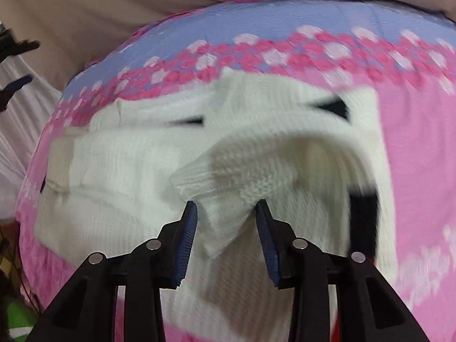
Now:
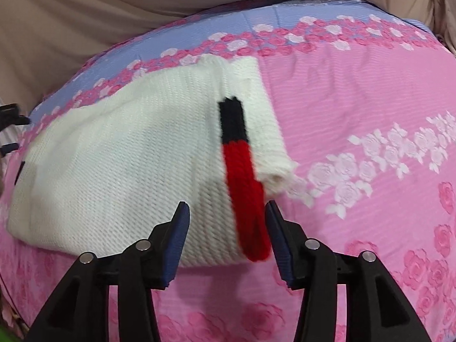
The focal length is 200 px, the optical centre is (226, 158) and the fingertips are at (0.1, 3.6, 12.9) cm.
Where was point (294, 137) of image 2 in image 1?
[404, 219]
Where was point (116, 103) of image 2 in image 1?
[180, 110]
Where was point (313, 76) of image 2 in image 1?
[425, 127]
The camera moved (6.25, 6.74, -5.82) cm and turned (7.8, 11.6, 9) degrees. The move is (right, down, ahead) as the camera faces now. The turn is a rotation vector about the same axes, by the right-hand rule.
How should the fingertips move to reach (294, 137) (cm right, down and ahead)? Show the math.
In image 1: (404, 219)
Lens distortion: too large to triangulate
Estimated depth ≈ 19.4 cm
Right of the camera ≈ 6.9 cm
Down from the camera ≈ -2.1 cm
Offset = (right, down, depth) - fingertips = (6.9, -2.1, 19.4) - (0.1, 3.6, 12.9) = (6.8, -5.7, 6.5) cm
Would closing now pinch that exact spot? no
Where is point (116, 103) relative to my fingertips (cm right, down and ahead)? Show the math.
In image 1: (180, 110)
Lens distortion: too large to triangulate
Estimated depth ≈ 25.5 cm
Right of the camera ≈ -16.2 cm
Down from the camera ≈ -8.1 cm
Offset = (right, down, depth) - fingertips = (-16.2, -8.1, 25.5) - (0.1, 3.6, 12.9) = (-16.3, -11.7, 12.6) cm
Would closing now pinch that exact spot? no
